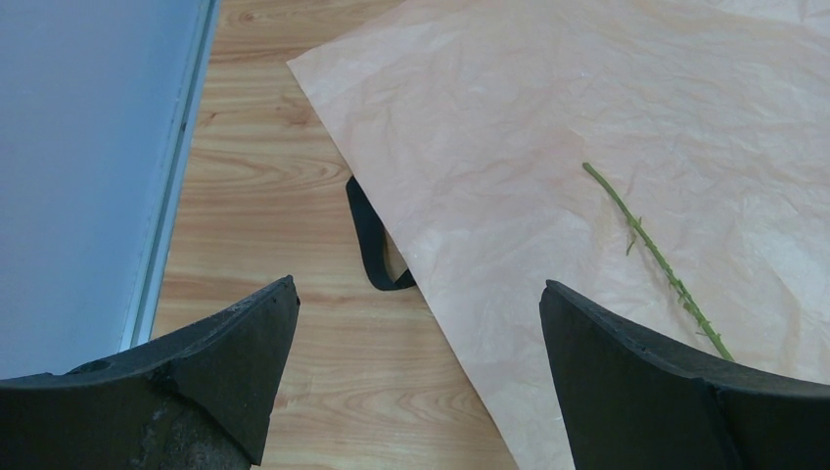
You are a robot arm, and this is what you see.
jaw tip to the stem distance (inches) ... 11.3
